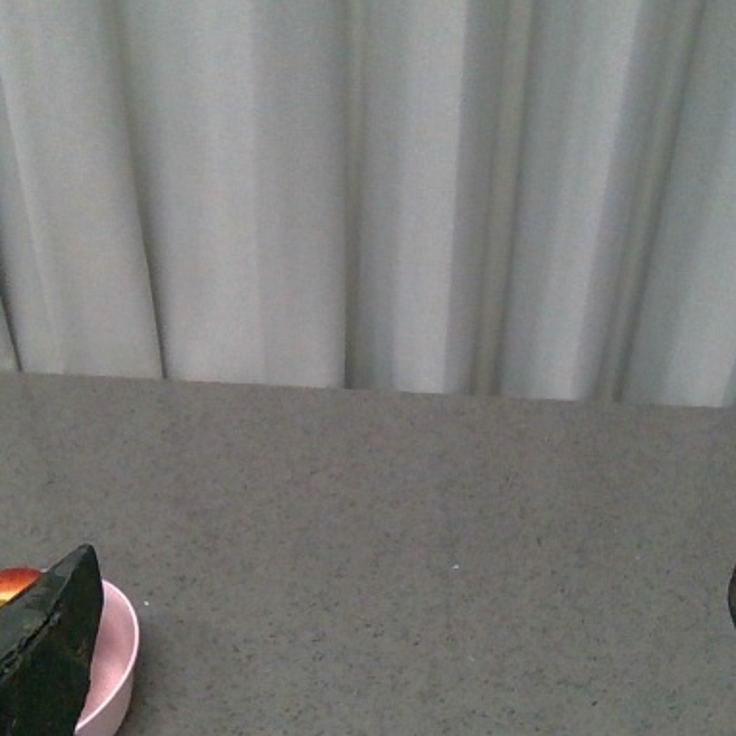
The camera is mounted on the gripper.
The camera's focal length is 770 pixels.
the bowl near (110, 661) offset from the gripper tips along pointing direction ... 21.5 cm
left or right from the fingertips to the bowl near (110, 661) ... left
